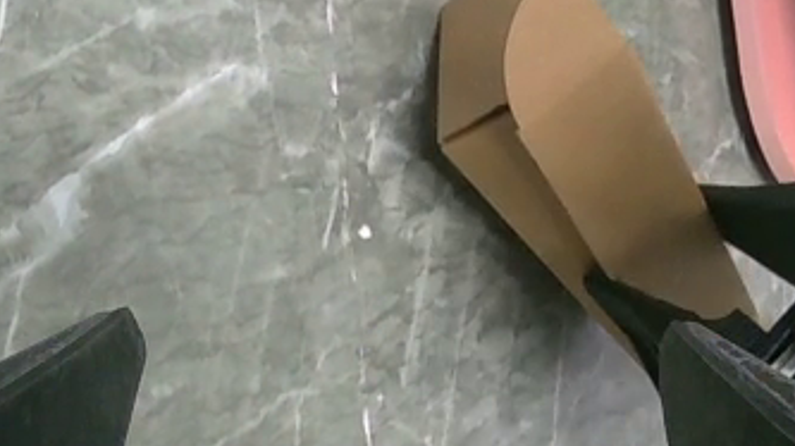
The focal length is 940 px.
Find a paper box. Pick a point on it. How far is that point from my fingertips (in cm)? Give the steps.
Where the fingertips would meet: pixel (394, 336), depth ~ 14.9 cm
Paper box: pixel (547, 118), depth ~ 33.6 cm
Forward = object depth - fingertip depth = 33.6 - 14.9 = 18.7 cm
Right of the fingertips ~ 4.8 cm
Down from the fingertips ~ -5.6 cm
Straight-line distance = sqrt(forward**2 + right**2 + down**2) = sqrt(18.7**2 + 4.8**2 + (-5.6)**2) = 20.1 cm
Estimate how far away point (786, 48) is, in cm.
69.5
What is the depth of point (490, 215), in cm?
41.7
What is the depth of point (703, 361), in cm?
12.5
